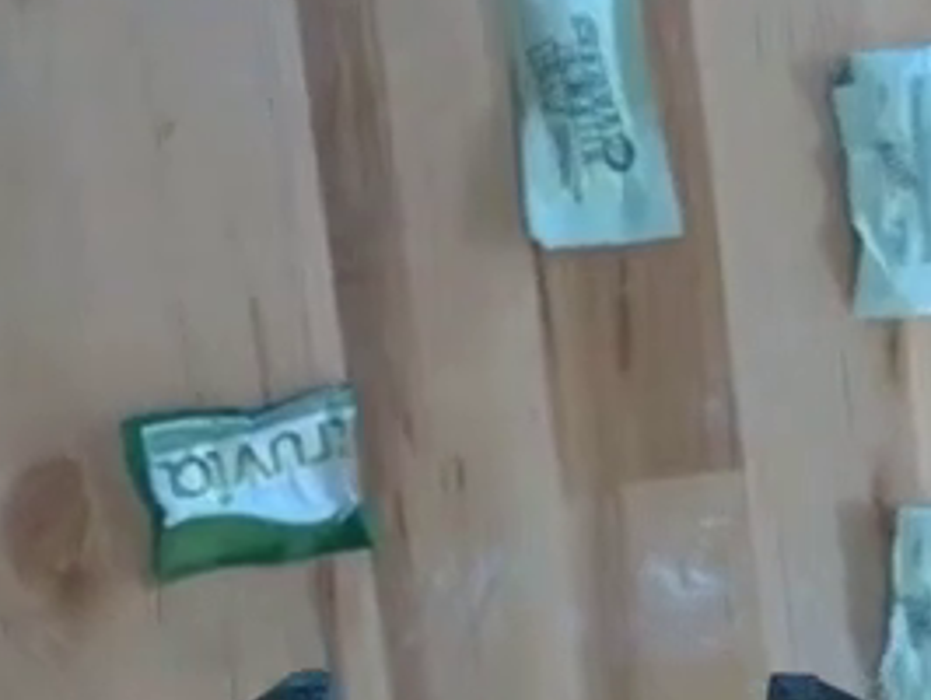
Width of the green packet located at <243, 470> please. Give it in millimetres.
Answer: about 44 millimetres
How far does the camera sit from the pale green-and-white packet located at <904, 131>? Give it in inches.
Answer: about 10.2 inches
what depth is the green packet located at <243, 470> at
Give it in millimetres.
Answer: about 235 millimetres
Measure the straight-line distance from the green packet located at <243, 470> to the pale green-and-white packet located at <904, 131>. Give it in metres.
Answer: about 0.168 metres
